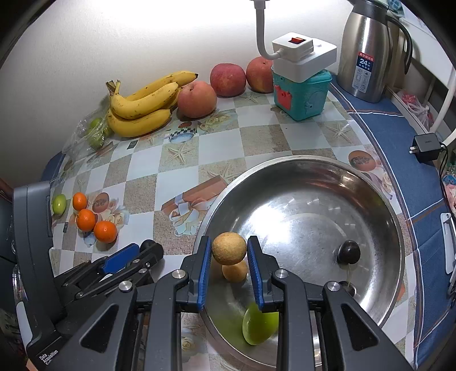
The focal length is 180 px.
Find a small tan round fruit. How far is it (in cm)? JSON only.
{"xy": [228, 245], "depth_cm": 11.1}
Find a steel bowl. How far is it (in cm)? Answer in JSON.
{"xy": [303, 205], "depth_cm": 19.2}
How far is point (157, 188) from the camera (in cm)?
24.1
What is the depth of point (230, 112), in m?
0.289
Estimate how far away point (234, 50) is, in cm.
28.8
